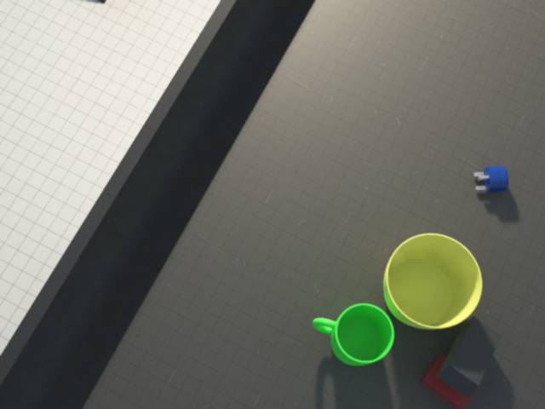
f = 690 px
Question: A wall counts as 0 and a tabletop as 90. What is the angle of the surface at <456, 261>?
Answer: 8 degrees.

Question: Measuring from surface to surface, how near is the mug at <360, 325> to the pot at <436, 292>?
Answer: 16 millimeters.

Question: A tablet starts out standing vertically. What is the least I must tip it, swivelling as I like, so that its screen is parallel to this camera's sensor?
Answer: 73 degrees.

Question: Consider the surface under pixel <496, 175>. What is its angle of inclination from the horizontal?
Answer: 1 degree.

